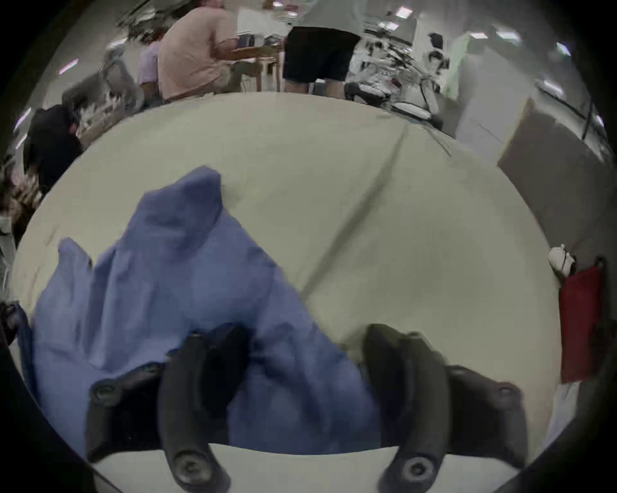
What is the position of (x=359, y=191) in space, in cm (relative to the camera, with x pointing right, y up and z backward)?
(5.1, 5.5, -17.3)

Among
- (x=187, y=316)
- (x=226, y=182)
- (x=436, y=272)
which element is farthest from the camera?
(x=226, y=182)

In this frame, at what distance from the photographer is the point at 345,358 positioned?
9.2 centimetres

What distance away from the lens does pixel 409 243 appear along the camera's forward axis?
0.463ft

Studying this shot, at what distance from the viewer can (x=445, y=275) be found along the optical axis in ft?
0.412

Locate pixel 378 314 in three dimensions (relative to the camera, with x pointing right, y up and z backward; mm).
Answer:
(45, -43, -107)

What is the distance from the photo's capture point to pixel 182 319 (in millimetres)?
91

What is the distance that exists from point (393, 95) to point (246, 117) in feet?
11.898

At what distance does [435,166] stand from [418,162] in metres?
0.041

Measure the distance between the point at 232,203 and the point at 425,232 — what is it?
0.589 feet

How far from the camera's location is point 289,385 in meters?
0.082

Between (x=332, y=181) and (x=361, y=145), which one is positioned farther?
(x=361, y=145)

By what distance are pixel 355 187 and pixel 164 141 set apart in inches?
14.59

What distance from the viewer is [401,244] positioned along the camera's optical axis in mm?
140

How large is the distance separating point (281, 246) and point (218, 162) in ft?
0.491

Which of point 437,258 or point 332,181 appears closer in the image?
point 437,258

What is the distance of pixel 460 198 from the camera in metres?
0.197

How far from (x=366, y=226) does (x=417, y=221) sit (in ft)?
0.198

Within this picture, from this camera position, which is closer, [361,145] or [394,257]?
[394,257]

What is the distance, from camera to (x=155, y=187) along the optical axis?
0.163m

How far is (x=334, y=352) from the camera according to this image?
0.093 metres

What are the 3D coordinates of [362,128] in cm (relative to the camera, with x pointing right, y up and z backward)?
(10.3, 22.9, -29.5)

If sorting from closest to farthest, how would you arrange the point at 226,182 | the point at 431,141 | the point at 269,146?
the point at 226,182 → the point at 269,146 → the point at 431,141
